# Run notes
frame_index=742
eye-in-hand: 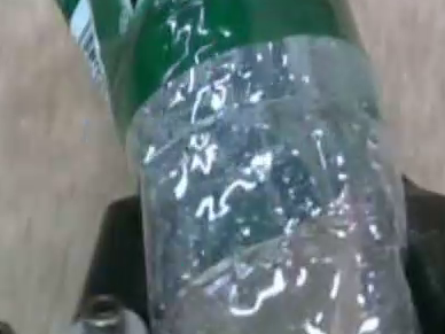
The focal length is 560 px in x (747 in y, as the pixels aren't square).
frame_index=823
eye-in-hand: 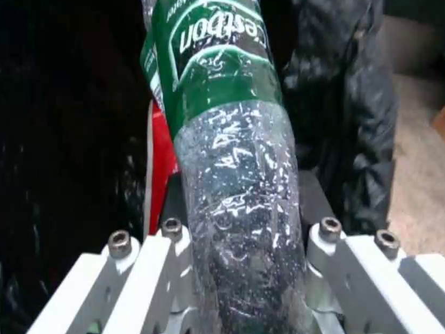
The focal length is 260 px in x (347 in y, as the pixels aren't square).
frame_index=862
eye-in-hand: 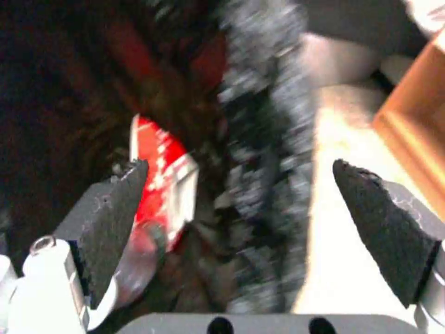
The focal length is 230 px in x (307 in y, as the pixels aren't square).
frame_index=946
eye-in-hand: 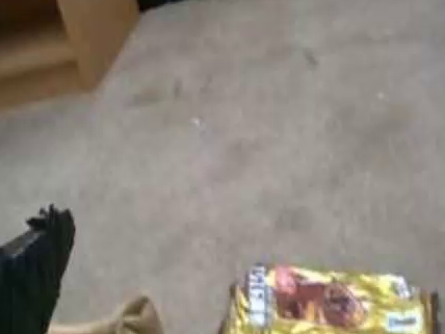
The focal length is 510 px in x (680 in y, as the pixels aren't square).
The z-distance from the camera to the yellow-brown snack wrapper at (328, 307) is 479 millimetres.
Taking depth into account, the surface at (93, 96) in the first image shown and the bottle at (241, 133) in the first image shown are 83 millimetres apart.
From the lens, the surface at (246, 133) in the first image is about 96 millimetres away.
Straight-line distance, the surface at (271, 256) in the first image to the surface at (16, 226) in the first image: 88 millimetres.
